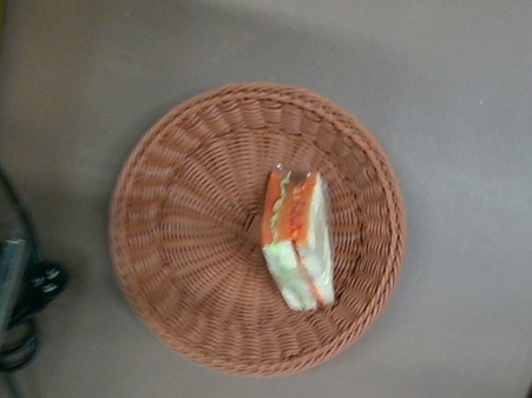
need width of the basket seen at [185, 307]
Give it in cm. About 29.2 cm.
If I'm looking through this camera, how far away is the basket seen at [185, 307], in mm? Its depth is about 502 mm.
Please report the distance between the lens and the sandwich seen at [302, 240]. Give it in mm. It's roughly 376 mm from the lens.
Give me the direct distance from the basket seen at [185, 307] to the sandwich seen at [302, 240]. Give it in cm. About 19.0 cm.
